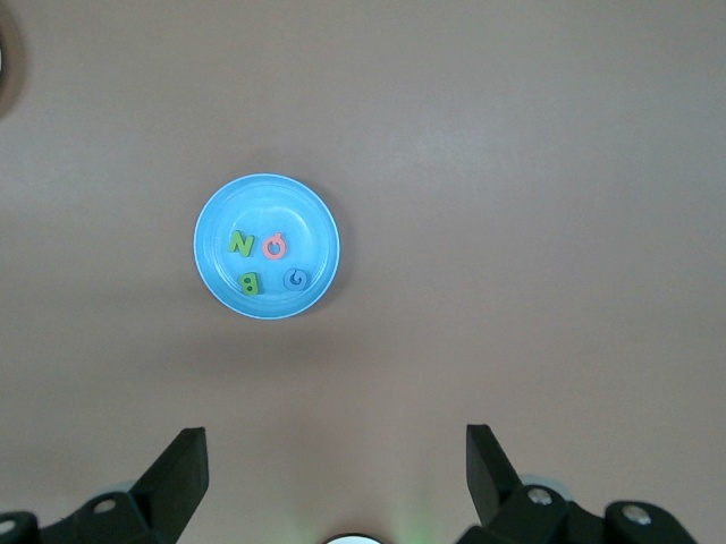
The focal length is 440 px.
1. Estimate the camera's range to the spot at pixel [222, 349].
64.2 cm
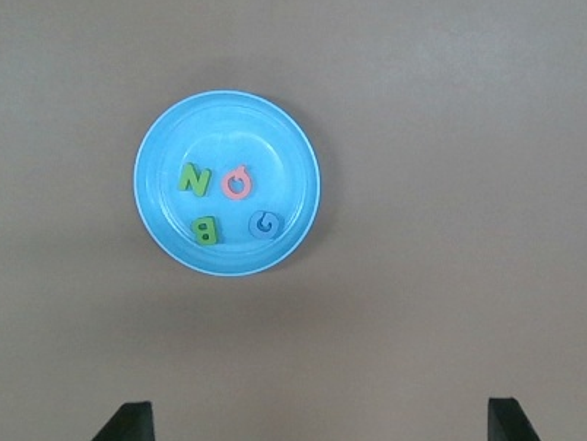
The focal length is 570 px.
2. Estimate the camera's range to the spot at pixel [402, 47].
58.8 cm
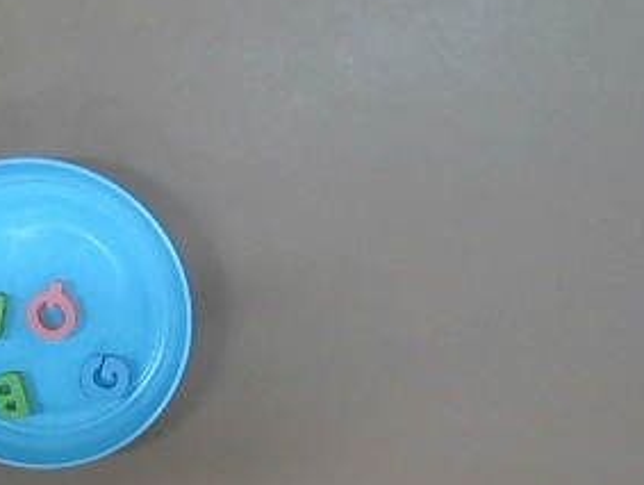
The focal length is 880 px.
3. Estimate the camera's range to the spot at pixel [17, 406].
55.7 cm
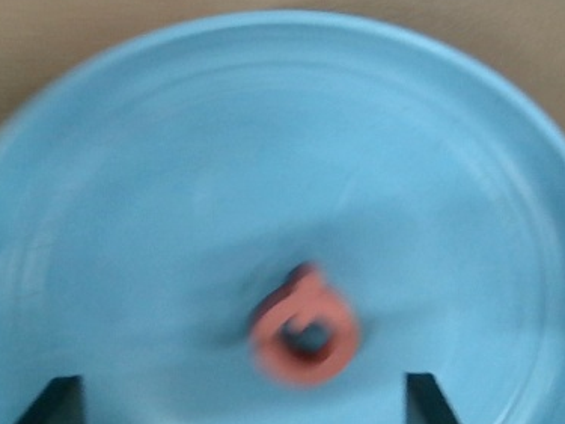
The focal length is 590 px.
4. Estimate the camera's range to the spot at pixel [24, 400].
18.8 cm
